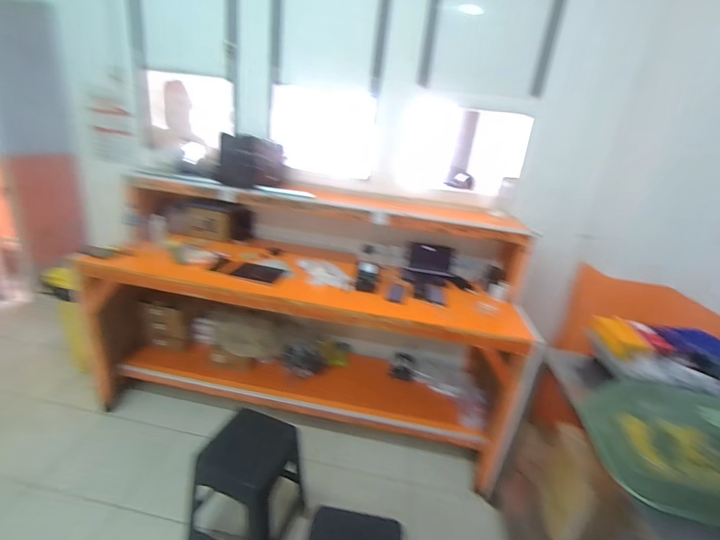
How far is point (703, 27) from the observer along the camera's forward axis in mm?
1326

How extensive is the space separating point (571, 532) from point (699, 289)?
1050 mm

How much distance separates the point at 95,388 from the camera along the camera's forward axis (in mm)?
1719

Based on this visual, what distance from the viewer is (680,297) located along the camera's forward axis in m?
1.30

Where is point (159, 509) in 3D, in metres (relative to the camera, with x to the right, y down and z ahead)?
(-0.947, 1.135, 1.638)

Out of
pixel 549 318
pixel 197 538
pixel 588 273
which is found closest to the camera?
pixel 197 538

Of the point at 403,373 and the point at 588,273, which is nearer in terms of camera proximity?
the point at 588,273

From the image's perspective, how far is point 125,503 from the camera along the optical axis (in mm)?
1586

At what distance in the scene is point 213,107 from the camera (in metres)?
1.87

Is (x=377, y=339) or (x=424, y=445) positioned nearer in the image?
(x=424, y=445)

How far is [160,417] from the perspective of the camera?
178.3cm

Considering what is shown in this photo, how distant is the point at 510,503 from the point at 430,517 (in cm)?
35.9

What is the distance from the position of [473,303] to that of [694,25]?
4.510 ft

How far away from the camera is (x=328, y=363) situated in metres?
1.99

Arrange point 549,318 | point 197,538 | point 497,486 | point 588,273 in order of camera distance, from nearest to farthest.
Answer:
point 197,538 → point 497,486 → point 588,273 → point 549,318

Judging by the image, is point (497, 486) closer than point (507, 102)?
Yes

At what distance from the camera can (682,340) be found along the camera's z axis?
1.11 metres

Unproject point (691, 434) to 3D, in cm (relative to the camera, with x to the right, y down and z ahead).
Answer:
(89.7, 44.5, 93.8)

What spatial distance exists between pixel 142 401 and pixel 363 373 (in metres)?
1.17

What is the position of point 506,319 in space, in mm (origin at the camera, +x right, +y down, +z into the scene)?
(613, 206, 1443)

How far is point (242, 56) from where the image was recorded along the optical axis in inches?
65.77

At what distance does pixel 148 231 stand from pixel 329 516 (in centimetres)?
151.0

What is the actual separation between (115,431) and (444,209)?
2.03m
